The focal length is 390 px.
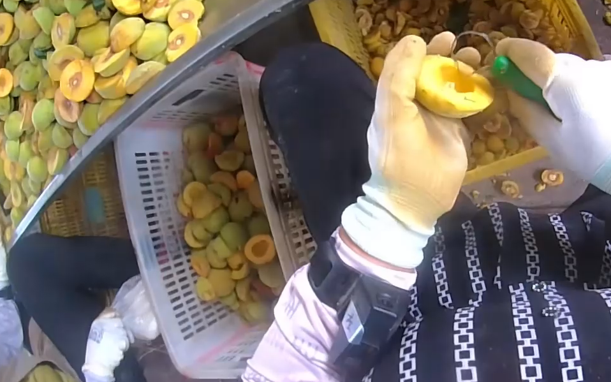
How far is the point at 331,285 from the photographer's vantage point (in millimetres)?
259

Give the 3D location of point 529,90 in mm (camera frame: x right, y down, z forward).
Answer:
(139, -70, 217)

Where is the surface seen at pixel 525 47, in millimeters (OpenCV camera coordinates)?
(133, -98, 210)

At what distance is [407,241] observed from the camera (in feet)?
0.833

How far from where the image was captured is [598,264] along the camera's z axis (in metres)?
0.244

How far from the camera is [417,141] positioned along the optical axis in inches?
9.19

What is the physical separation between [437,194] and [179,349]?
0.686 metres

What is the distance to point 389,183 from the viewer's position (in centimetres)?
23.7

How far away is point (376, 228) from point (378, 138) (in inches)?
2.23

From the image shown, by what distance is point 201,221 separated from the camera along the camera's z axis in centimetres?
81.7

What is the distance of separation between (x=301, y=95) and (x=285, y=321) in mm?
211

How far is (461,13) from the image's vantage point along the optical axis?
2.054ft

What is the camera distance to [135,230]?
750 millimetres

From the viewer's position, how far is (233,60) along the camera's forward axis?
59.7cm

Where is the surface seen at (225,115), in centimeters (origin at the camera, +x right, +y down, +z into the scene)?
(-17.6, -16.3, 82.0)

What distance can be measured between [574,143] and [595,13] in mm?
668
